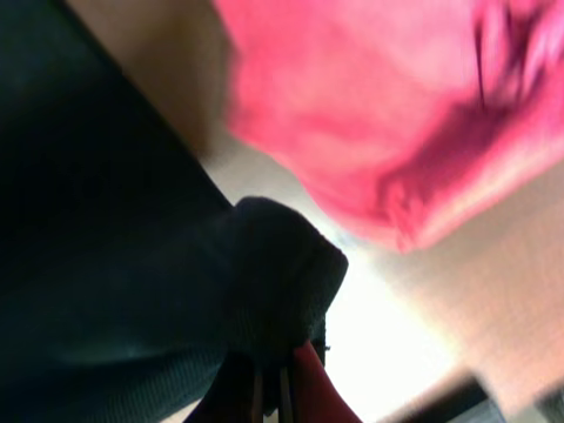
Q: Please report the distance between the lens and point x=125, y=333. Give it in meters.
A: Roughly 0.192 meters.
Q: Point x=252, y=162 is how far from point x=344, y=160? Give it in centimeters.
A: approx 5.0 centimeters
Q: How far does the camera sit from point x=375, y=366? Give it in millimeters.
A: Roughly 279 millimeters.
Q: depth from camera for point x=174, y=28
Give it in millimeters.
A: Around 175 millimeters.
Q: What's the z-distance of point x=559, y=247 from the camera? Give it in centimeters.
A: I'd estimate 26.5 centimeters.
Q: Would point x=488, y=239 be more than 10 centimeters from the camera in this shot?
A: Yes
